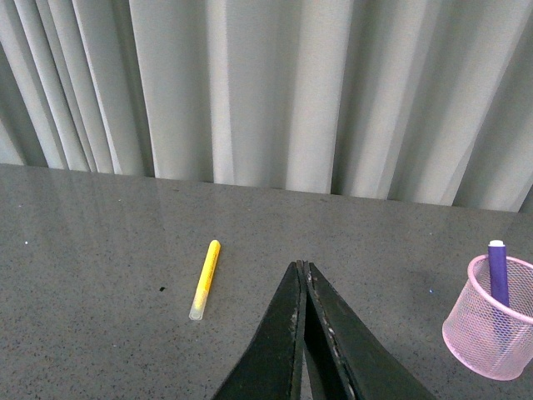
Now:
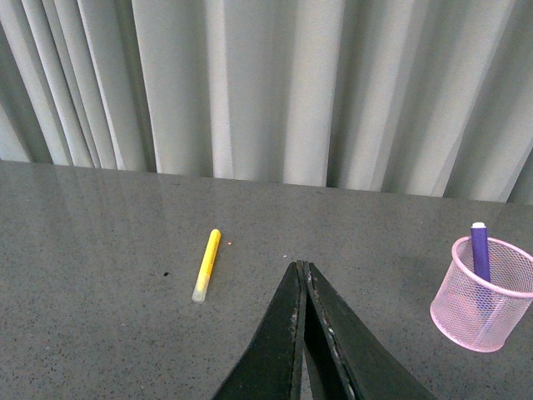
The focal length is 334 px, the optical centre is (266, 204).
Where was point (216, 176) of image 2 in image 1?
[216, 181]
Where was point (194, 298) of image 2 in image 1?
[191, 317]
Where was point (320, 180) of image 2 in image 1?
[324, 187]
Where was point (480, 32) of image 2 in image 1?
[496, 35]
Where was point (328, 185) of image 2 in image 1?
[333, 192]
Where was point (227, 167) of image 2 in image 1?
[228, 173]
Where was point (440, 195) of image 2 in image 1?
[450, 204]
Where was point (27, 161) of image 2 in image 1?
[21, 164]
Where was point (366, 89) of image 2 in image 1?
[373, 93]
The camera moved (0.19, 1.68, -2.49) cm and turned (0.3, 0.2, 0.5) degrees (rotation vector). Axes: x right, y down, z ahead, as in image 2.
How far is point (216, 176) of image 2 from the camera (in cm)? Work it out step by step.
In image 1: (216, 181)
Lens distortion: small
Corrected for the turn = (216, 181) rotated by (-0.3, -0.2, -0.5) degrees = (215, 183)
Shift in y = 183 - 176 = 7 px, too small to triangulate
Depth by eye ≈ 70.4 cm
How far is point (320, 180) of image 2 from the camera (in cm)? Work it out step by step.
In image 1: (324, 187)
Lens distortion: small
Corrected for the turn = (324, 187) rotated by (-0.3, -0.2, -0.5) degrees = (323, 188)
Shift in y = 188 - 180 = 8 px, too small to triangulate
Depth by eye ≈ 66.4 cm
